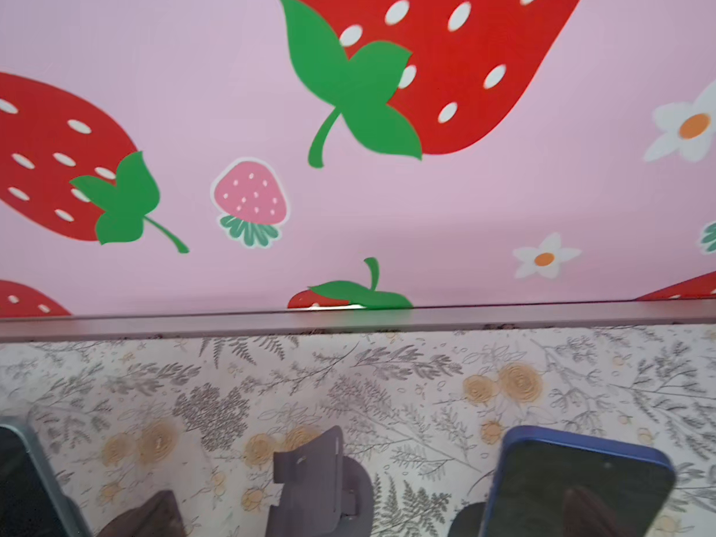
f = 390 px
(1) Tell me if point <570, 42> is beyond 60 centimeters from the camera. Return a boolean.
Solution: False
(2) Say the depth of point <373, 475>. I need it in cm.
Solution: 33.5 centimeters
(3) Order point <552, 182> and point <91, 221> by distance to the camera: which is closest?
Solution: Point <552, 182>
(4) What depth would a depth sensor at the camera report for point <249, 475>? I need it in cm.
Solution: 35.1 centimeters
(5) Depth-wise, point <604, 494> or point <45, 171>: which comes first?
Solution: Point <604, 494>
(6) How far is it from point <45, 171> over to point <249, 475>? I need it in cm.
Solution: 30.7 centimeters
